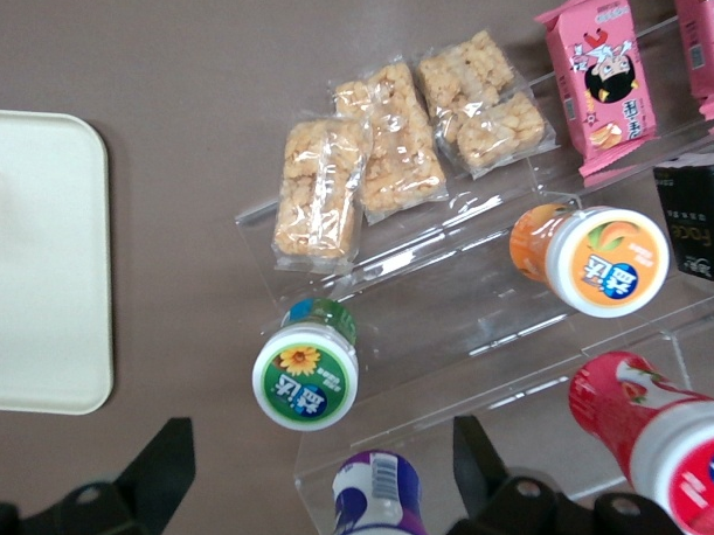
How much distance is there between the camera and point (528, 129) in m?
0.317

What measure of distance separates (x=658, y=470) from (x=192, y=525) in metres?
0.423

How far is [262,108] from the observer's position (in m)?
0.376

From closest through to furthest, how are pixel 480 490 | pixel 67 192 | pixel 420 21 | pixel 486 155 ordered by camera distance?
1. pixel 480 490
2. pixel 486 155
3. pixel 420 21
4. pixel 67 192

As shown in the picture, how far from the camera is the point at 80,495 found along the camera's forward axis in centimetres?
9.5

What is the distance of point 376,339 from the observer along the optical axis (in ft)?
1.332

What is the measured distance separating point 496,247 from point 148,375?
1.103 ft

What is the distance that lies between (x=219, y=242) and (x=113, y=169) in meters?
0.110

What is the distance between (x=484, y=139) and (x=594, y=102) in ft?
0.248

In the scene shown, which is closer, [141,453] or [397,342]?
[141,453]

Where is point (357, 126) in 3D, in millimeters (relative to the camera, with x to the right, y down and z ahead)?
(0, -102, 325)

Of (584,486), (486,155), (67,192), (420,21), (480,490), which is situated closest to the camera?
(480,490)

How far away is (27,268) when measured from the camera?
0.398m

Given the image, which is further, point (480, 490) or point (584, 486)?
point (584, 486)

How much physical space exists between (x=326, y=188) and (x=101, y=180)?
0.205 metres

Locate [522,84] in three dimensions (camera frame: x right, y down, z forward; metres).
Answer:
(0.122, -0.134, 0.329)

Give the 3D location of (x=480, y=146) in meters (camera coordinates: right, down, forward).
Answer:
(0.089, -0.087, 0.322)

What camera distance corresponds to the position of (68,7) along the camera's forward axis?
14.41 inches

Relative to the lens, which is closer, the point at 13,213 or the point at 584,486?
the point at 13,213

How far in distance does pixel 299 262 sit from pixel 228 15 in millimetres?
213

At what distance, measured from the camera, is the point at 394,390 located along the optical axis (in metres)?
0.414

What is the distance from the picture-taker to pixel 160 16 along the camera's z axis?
36.6 cm

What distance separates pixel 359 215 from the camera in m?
0.332
